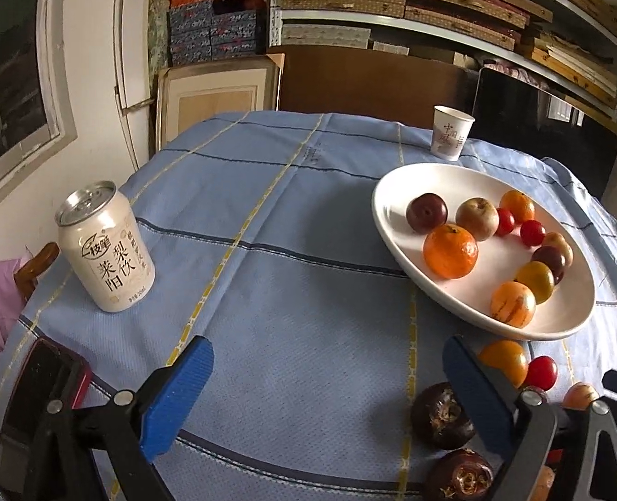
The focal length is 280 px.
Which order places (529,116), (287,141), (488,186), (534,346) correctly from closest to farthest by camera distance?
(534,346) < (488,186) < (287,141) < (529,116)

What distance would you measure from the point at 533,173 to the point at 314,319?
0.578 meters

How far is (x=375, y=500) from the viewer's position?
4.13 inches

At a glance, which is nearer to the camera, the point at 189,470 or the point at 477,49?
the point at 189,470

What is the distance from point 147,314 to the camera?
19.4cm

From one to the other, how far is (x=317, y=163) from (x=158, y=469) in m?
0.380

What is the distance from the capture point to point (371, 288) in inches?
8.61

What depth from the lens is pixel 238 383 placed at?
16.0 cm

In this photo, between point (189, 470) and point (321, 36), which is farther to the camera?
point (321, 36)

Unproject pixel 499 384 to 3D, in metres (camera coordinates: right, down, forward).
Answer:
(0.060, 0.042, 0.067)

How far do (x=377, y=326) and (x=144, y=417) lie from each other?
0.165 meters

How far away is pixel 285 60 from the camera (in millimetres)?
1073

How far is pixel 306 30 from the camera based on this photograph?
1.009 metres

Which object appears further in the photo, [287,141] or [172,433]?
[287,141]

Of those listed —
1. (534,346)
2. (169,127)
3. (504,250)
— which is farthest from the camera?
(169,127)

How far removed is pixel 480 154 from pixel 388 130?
0.630ft

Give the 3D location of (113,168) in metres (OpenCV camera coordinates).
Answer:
(-0.947, -0.401, 1.089)

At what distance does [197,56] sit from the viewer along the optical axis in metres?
1.154

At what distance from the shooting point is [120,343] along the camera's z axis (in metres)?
0.172

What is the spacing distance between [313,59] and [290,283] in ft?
3.973

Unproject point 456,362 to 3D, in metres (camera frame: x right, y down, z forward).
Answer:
(0.057, 0.043, 0.092)

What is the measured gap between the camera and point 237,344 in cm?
18.1

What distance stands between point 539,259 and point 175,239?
0.353 m
